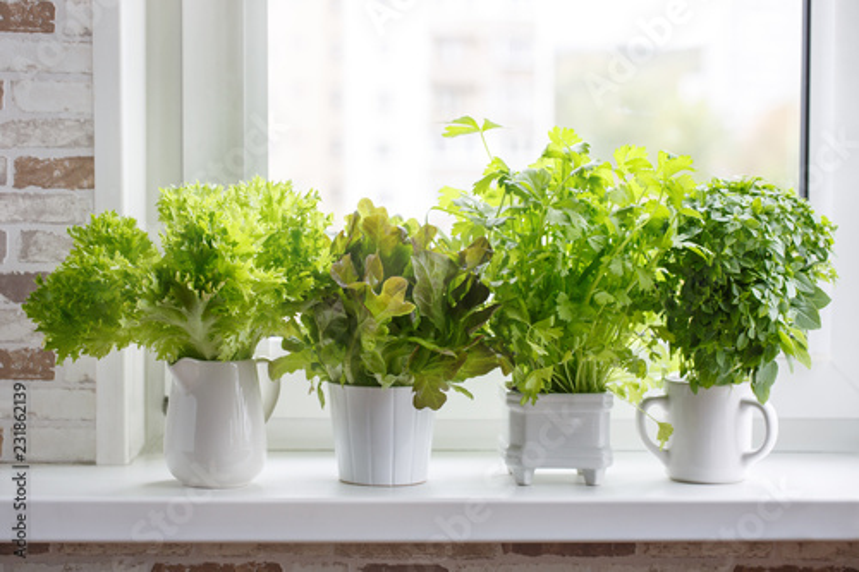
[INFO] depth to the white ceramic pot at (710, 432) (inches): 45.8
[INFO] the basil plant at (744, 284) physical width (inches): 5.7
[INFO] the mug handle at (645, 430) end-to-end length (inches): 2.5
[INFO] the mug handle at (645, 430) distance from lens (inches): 47.1
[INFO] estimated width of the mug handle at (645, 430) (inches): 1.4
